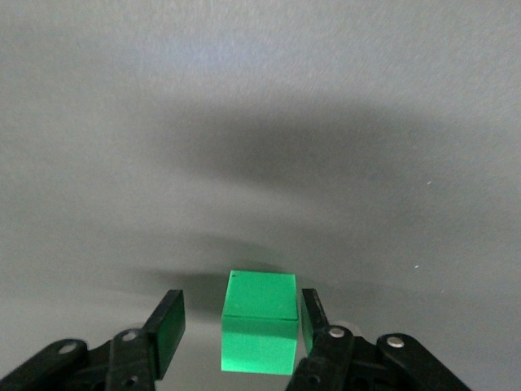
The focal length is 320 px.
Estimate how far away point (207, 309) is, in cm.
17.5
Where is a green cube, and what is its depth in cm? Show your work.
Location: (259, 332)
Opposite edges: (257, 372), (263, 272)
Size in the image = √((263 − 257)² + (372 − 272)²) = 100 px
Real size ≈ 4.5 cm
Depth = focal length × real size ÷ size in the image = 320 × 4.5 ÷ 100 = 14.4 cm
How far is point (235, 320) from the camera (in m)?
0.134
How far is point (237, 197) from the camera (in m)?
0.148
